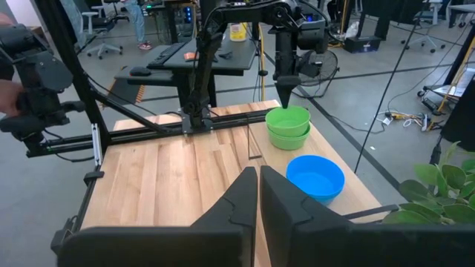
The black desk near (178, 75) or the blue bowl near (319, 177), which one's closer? The blue bowl, it seems.
